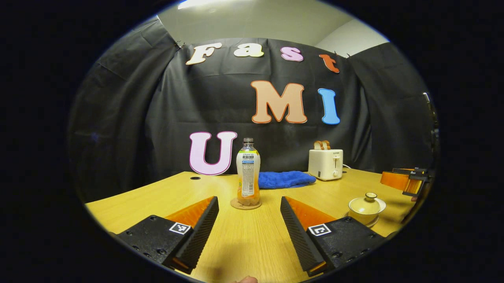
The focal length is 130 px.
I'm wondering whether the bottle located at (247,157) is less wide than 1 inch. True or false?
false
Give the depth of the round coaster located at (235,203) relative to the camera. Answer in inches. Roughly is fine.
Maybe 12 inches.
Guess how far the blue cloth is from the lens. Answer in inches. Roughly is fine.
Estimated at 19 inches.
